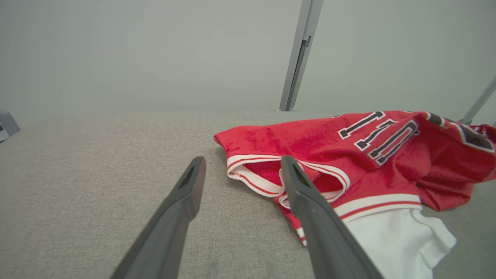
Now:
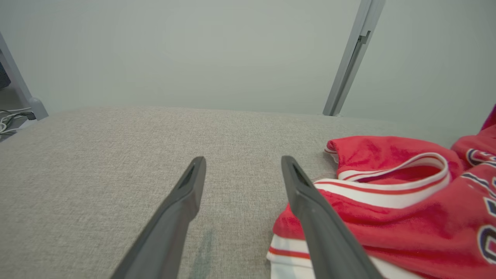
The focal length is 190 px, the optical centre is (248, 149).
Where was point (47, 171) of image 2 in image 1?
[41, 169]
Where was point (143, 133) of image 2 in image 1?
[116, 135]
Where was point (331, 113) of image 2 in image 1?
[287, 108]
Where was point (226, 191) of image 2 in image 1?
[181, 171]
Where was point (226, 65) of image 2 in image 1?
[188, 70]
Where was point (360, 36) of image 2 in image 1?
[303, 40]
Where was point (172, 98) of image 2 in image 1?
[140, 102]
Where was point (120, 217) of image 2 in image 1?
[105, 193]
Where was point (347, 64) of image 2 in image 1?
[295, 64]
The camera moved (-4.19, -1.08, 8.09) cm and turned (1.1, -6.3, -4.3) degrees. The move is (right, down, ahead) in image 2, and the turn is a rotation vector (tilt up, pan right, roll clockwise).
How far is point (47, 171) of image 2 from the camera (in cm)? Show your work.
In image 1: (41, 169)
Lens distortion: too large to triangulate
Depth by eye ≈ 18.3 cm
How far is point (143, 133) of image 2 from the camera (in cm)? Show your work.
In image 1: (116, 135)
Lens distortion: small
Without the rotation = (116, 135) rotated by (-1.1, 6.3, 4.3) degrees = (146, 131)
Parallax in x = 146 - 143 = 3 px, too small to triangulate
Depth by eye ≈ 24.9 cm
